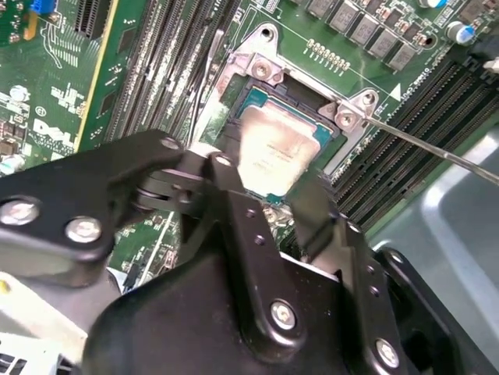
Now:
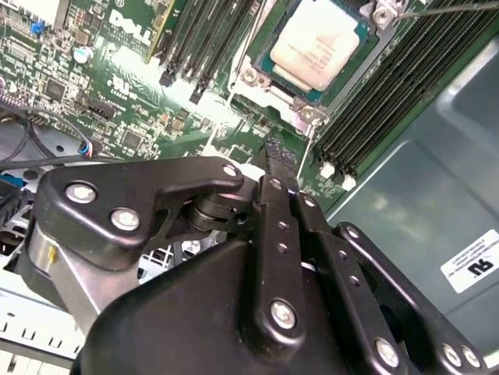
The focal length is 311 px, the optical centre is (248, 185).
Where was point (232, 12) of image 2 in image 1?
[168, 117]
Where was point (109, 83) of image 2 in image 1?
hidden
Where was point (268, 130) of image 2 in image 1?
hidden
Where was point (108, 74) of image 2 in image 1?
hidden
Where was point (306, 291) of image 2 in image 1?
on the gripper
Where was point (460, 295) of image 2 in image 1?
out of view
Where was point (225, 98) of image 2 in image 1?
hidden
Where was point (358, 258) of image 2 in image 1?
on the gripper
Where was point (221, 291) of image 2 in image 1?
on the gripper
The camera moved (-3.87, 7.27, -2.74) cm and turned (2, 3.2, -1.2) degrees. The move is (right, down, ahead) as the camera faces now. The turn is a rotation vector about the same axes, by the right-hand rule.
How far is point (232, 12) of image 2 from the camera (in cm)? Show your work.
Same point in image 1: (168, 117)
Lens distortion: small
With the camera's turn undone = (168, 117) rotated by (-2, -3.2, 1.2) degrees = (151, 125)
Shift in y = 125 - 12 = 113 px
Pixels from centre = 125 - 185 = -60 px
Depth = (focal length * move down - pixels from centre * move ahead) / shift = (311 * 7.27 - (-60) * (-2.74)) / 113 = (2260.97 - 164.4) / 113 = 2096.57 / 113 = 18.6 cm
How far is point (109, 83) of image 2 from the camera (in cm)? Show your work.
Same point in image 1: hidden, so can't triangulate
Estimated depth ~ 20.5 cm
